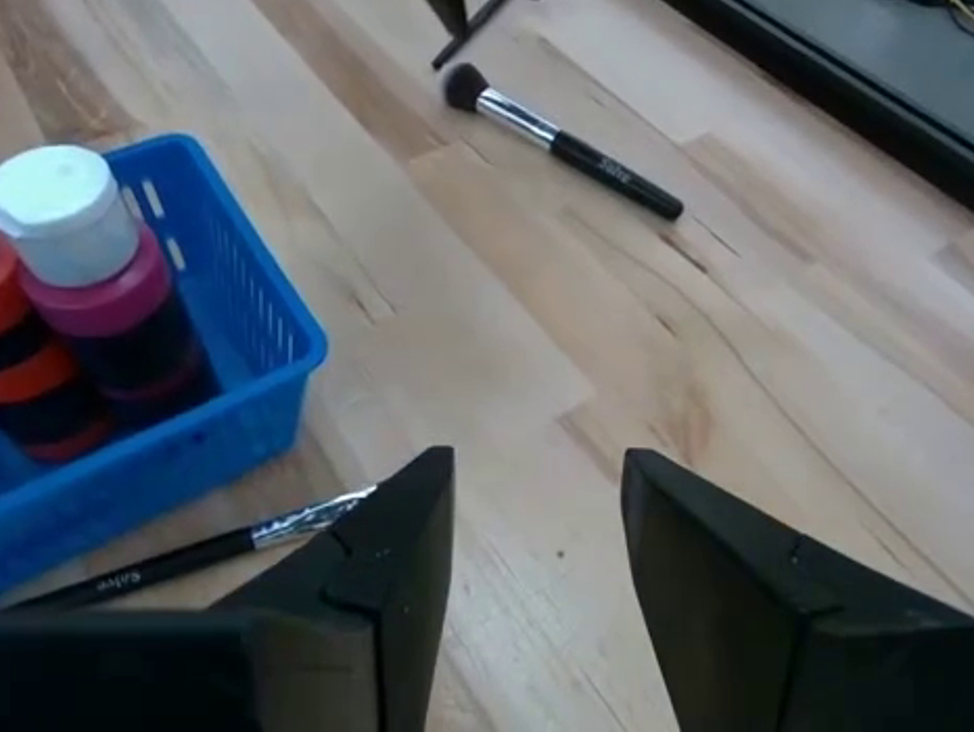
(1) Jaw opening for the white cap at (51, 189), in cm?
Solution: 2.5 cm
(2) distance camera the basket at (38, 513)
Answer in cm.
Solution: 16.4 cm
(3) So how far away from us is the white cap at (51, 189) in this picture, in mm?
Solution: 153 mm
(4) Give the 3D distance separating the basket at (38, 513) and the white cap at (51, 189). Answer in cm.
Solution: 7.8 cm
